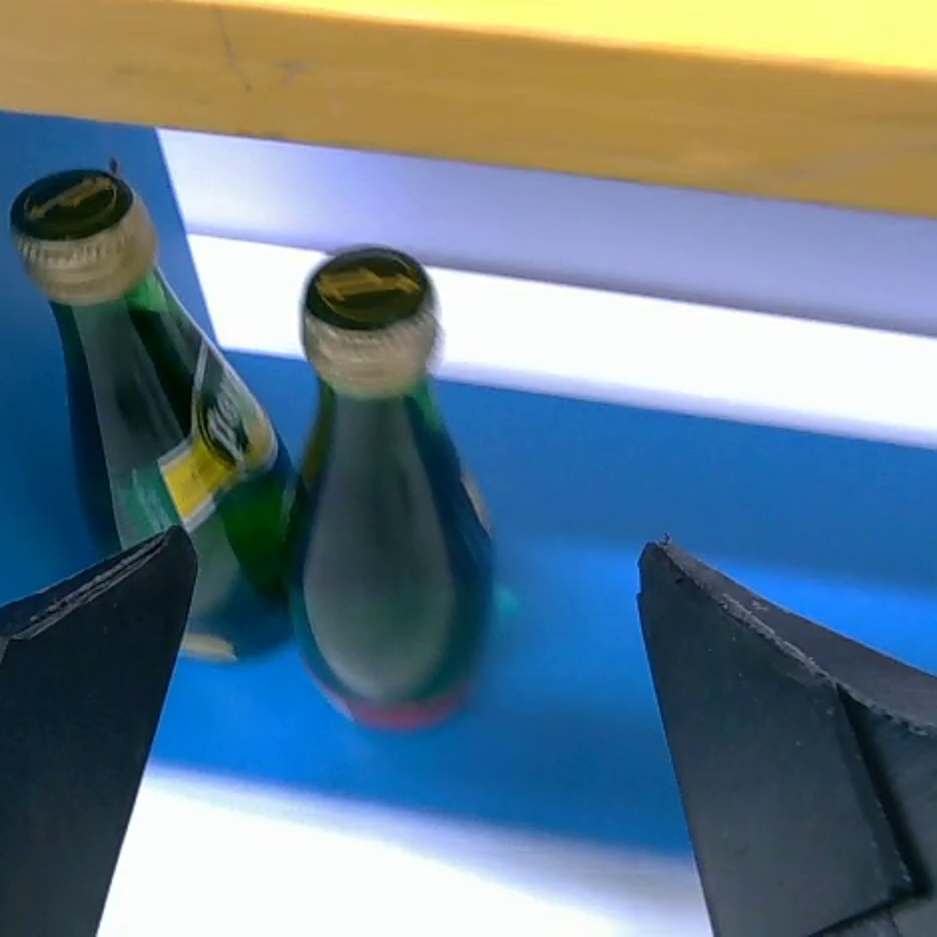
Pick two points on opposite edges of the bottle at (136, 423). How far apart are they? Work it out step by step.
True span ≈ 5.0 cm
Edges: (74, 455), (237, 373)
Apparent span = √((237 − 74)² + (455 − 373)²) = 182 px
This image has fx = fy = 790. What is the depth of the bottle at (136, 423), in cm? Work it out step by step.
Distance from the camera = focal length × true span ÷ apparent span = 790 × 5.0 ÷ 182 = 21.7 cm
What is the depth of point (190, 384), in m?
0.20
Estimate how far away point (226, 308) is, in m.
0.43
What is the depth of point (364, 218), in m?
0.44
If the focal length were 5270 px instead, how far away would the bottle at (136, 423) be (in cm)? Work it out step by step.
Distance from the camera = focal length × true span ÷ apparent span = 5270 × 5.0 ÷ 182 = 144.8 cm
